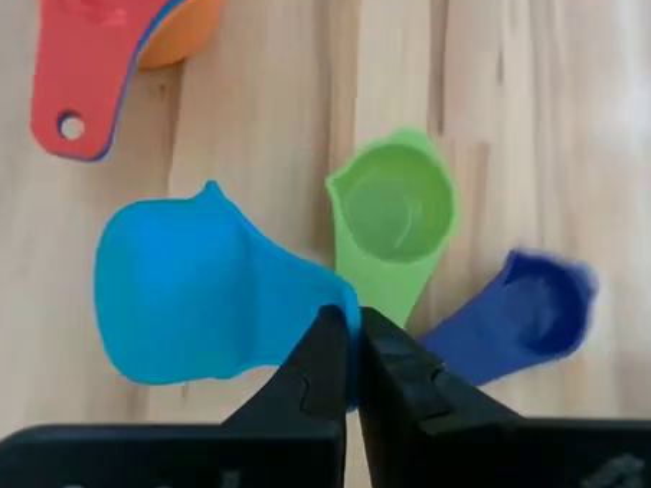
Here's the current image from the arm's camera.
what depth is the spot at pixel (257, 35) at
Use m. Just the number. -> 0.257
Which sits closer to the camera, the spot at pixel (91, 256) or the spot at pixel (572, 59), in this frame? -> spot at pixel (91, 256)
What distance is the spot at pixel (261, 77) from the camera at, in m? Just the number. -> 0.253
